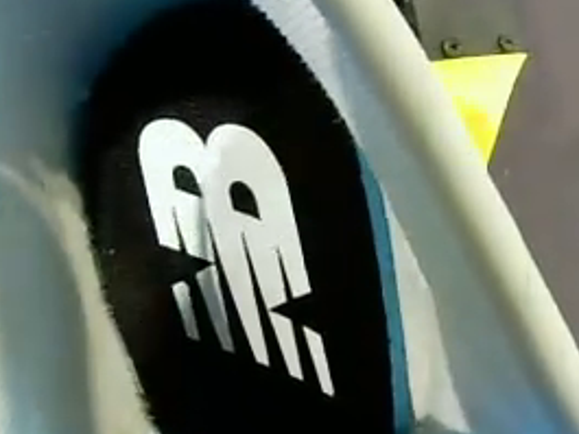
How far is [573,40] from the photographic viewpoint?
11.2cm

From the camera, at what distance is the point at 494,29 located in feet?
0.245

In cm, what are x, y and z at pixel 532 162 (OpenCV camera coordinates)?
(6.6, -1.7, 11.4)

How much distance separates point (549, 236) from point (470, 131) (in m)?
0.055

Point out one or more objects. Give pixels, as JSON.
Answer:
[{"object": "black insole", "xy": [228, 267]}]

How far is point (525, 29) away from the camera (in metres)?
0.115

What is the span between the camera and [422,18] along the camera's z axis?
0.077 metres

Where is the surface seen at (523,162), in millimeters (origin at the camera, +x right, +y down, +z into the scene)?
(63, -17, 115)

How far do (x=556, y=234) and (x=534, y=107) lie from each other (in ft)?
0.121

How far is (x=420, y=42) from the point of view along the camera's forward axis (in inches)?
3.01

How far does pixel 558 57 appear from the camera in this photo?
0.371 ft

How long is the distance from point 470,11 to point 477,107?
0.062ft

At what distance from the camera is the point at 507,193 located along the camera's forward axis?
0.377ft

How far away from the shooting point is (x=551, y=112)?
4.46 inches

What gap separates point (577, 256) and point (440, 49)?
0.251ft
